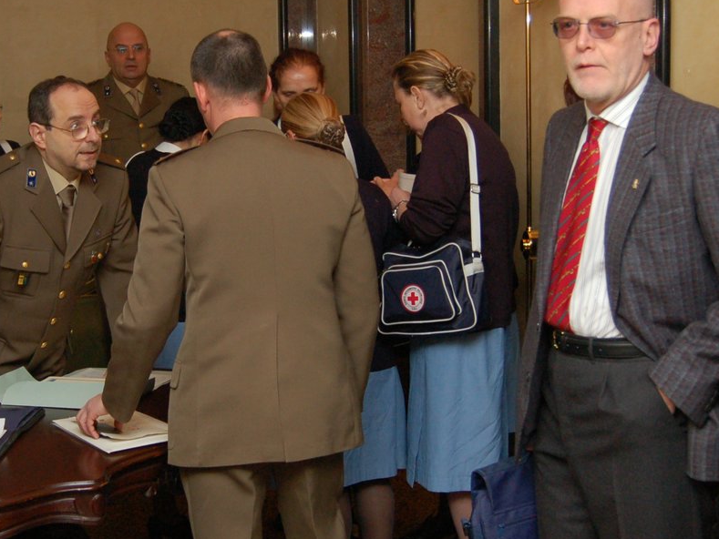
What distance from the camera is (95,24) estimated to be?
25.6ft

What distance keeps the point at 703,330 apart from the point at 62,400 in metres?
1.83

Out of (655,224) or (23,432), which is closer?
(655,224)

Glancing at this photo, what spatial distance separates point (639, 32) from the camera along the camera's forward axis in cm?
254

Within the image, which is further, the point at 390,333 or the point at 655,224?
the point at 390,333

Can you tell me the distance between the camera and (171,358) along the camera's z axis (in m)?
4.32

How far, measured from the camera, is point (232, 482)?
2.78m

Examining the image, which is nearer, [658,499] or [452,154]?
[658,499]

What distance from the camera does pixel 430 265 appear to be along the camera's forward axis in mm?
3648

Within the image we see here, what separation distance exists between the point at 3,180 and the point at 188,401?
121cm

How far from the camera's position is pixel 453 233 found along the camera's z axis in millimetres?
3782

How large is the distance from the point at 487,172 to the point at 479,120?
186 millimetres

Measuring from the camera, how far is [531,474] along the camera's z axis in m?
2.84

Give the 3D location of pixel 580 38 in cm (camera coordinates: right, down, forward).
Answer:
(50, -53, 254)

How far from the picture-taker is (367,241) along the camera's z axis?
9.70 ft

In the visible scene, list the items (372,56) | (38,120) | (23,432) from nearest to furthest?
1. (23,432)
2. (38,120)
3. (372,56)

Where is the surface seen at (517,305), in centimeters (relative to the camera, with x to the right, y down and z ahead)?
(74, 17, 526)

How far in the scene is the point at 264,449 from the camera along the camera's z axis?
8.98 feet

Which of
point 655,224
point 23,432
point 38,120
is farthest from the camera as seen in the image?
point 38,120

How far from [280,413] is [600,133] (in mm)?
1032

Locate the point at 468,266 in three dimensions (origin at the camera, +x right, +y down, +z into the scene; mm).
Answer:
(360, -11, 3691)

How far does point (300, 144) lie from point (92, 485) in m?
1.03

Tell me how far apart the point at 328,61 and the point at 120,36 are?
1.42m
